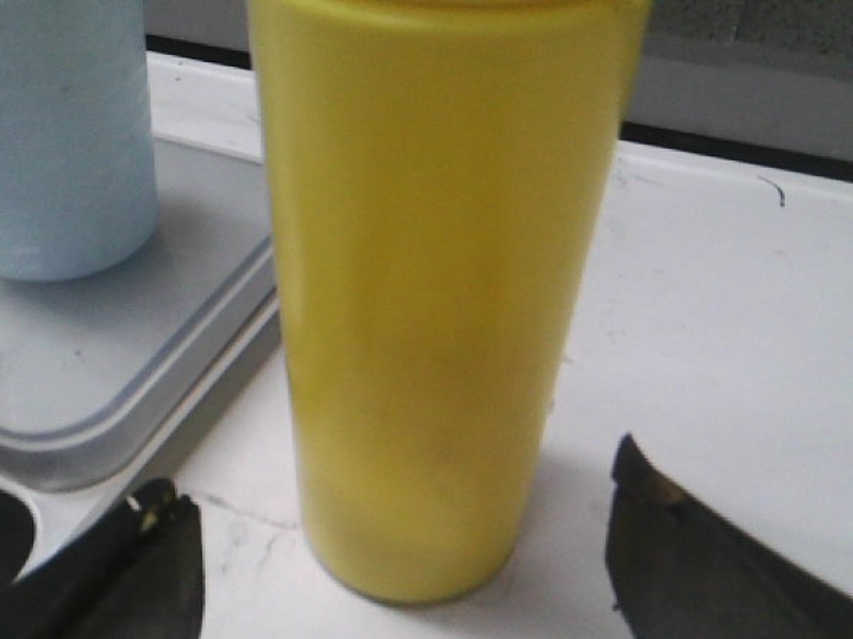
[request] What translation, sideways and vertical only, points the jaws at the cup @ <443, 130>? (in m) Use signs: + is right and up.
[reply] (0.005, 0.062)
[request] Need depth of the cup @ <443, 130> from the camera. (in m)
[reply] 0.099
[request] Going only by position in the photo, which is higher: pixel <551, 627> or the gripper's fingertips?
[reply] the gripper's fingertips
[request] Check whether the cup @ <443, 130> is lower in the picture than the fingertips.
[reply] no
